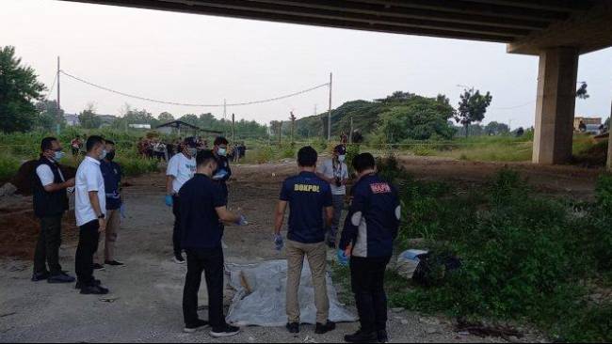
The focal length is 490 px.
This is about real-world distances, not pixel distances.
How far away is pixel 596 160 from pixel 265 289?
22.2 m

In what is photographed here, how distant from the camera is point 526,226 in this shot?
726cm

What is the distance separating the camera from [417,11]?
1927 centimetres

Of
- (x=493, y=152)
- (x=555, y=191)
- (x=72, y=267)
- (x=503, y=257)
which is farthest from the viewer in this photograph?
(x=493, y=152)

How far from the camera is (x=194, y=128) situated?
3105 cm

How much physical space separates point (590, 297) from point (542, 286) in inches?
20.7

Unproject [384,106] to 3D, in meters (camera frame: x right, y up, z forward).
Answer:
(9.46, 7.88, 58.88)

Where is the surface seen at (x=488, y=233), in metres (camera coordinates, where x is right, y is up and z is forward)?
(2.61, -0.88, 7.00)

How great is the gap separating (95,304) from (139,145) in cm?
2268

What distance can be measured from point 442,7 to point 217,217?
633 inches

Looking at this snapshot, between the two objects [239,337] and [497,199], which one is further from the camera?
[497,199]

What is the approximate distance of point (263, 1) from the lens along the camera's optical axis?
1781cm

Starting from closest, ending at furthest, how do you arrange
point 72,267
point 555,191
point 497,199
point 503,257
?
point 503,257, point 72,267, point 497,199, point 555,191

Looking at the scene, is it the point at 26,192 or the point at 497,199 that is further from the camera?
the point at 26,192

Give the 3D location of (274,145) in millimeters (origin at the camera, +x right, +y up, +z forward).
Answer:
(-2189, 1862, 33938)

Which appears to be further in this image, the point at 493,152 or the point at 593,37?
the point at 493,152

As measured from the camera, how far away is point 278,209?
464 centimetres

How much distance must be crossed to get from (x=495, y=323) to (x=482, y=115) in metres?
51.7

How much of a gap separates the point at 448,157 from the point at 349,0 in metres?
14.3

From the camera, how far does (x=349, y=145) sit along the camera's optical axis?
1833cm

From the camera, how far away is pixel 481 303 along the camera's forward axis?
16.0 ft

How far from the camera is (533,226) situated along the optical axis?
7.38 m

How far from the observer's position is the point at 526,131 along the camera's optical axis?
36375 mm
